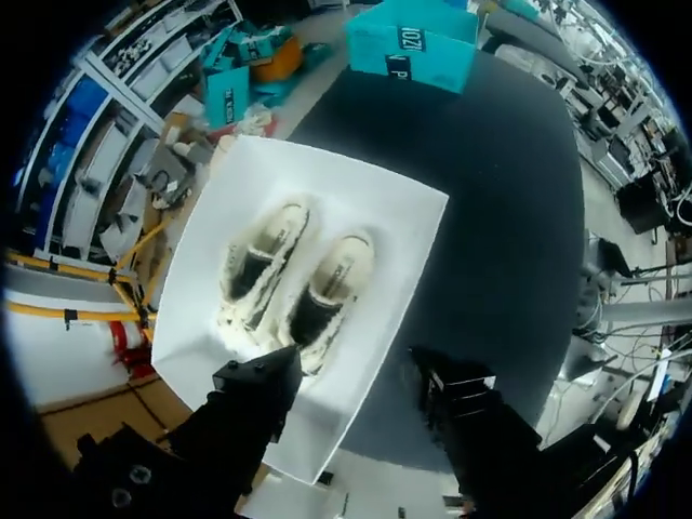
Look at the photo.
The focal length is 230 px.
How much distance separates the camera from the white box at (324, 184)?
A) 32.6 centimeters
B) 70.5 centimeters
A

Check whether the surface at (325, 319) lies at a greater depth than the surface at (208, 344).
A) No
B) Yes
A

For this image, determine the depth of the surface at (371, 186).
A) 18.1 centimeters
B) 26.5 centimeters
B

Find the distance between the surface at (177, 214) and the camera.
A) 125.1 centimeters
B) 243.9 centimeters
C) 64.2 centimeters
A

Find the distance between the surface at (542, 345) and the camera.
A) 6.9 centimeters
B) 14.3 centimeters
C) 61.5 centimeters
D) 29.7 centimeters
D

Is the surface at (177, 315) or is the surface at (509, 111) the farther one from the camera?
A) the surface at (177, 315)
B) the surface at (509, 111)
B

